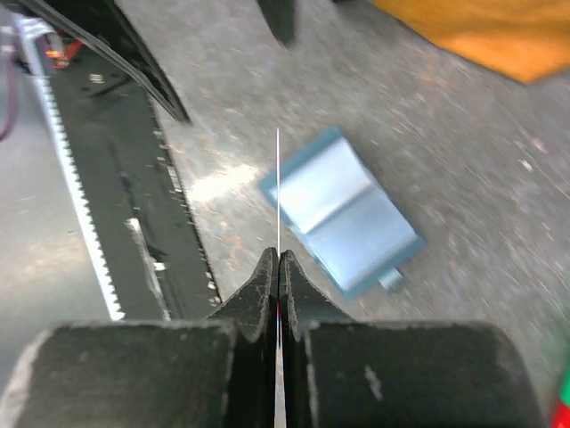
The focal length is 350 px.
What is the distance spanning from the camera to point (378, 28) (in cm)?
38.4

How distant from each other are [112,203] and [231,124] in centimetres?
16.8

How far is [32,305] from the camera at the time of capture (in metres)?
0.413

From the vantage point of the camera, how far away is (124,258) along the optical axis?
0.402 metres

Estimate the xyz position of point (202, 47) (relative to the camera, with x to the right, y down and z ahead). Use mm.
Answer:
(-96, -198, 410)

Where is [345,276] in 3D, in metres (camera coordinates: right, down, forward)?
(0.063, 0.063, 0.360)

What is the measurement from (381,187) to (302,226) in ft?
0.307

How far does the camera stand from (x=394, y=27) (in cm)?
38.1

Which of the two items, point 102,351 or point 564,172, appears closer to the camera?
point 102,351

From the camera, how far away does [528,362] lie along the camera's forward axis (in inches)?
13.50

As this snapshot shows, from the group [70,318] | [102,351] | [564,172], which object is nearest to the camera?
[102,351]

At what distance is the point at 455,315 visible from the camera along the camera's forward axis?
0.355m

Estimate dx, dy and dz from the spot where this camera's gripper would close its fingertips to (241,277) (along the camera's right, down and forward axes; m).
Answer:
(-0.044, 0.051, 0.237)

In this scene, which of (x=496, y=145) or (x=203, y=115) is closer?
(x=496, y=145)

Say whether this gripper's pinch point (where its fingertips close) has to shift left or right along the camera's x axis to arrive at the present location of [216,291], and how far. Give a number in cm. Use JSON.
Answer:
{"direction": "left", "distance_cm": 7.2}

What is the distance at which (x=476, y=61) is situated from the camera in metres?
0.362

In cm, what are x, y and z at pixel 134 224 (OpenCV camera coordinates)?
(-17.4, 1.0, 40.4)

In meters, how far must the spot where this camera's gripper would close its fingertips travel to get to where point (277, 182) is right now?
0.222

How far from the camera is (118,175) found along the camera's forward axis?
0.411 metres

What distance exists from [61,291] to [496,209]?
495 mm

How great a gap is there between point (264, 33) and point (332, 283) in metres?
0.294

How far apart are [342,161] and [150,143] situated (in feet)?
0.740

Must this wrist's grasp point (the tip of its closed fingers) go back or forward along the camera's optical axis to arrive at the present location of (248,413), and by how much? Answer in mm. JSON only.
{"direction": "back", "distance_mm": 98}

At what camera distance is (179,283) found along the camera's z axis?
39.3 centimetres

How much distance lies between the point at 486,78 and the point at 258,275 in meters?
0.375

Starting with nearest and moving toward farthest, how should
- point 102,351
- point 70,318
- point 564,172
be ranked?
point 102,351
point 564,172
point 70,318
